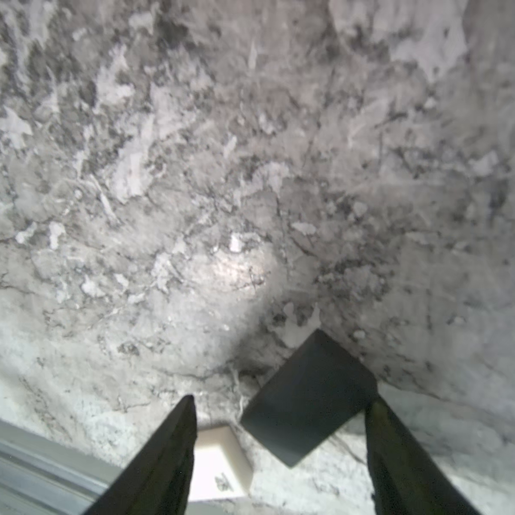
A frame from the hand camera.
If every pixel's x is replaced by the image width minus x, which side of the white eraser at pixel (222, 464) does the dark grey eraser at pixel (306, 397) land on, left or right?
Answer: left
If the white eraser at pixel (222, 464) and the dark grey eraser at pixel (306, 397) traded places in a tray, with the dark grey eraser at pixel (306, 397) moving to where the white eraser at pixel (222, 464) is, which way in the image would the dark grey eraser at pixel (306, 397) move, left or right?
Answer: left
